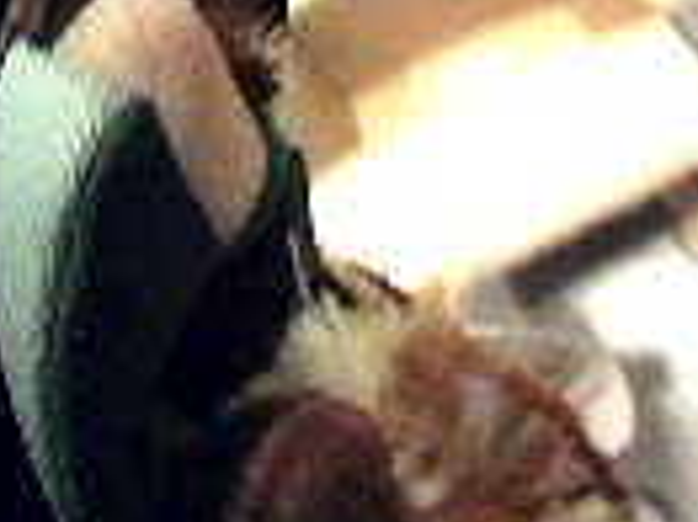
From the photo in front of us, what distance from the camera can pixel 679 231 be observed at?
26.7 cm

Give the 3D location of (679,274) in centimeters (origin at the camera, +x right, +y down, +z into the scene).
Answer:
(25.0, 1.9, 27.3)

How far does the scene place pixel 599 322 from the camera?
30.3cm

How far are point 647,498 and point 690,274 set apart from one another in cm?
19.1

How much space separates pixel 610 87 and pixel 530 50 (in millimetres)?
239

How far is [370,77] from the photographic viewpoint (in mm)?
458

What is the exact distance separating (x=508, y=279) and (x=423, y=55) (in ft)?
0.834

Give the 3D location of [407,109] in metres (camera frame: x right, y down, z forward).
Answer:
(0.053, -0.150, 0.439)

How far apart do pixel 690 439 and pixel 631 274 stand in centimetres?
14.5

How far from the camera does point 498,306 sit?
35.1cm

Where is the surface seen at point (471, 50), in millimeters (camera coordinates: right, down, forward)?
(113, -219, 424)

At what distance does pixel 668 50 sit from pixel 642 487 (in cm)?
32.2

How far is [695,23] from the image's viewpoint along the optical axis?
1.000ft

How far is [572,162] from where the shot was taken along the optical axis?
0.189 meters

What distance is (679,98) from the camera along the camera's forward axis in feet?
0.555

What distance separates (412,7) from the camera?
15.42 inches

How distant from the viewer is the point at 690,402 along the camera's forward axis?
10.00 inches
